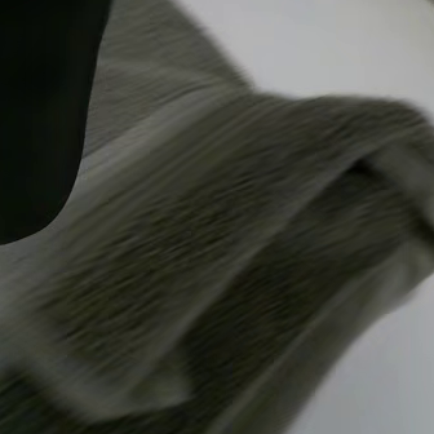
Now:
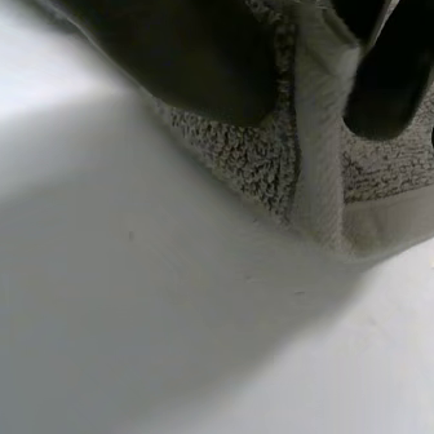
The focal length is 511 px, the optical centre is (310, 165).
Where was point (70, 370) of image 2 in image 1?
out of view
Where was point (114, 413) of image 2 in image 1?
out of view
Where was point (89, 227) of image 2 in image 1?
out of view
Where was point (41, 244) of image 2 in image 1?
out of view
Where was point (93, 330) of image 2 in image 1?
out of view
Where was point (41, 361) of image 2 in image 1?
out of view
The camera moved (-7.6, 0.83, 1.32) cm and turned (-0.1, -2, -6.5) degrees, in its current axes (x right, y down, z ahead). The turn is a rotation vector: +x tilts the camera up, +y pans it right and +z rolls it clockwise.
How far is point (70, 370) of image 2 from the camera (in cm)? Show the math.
Match in image 1: out of view, so can't triangulate
Depth by eye: about 11.2 cm
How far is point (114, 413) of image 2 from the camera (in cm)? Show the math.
Match in image 1: out of view, so can't triangulate
Depth by eye: about 11.1 cm
